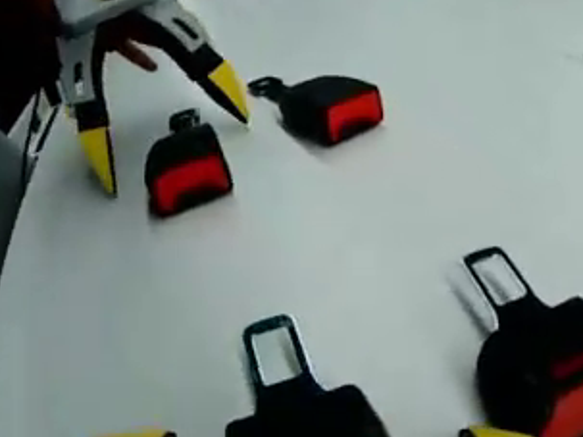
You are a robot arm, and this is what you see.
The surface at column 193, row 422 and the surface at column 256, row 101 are 277 millimetres apart.
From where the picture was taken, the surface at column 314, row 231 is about 203 millimetres away.
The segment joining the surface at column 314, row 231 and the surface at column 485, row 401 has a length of 116 millimetres.
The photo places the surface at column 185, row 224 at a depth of 229 millimetres.
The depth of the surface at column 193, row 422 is 135 millimetres.
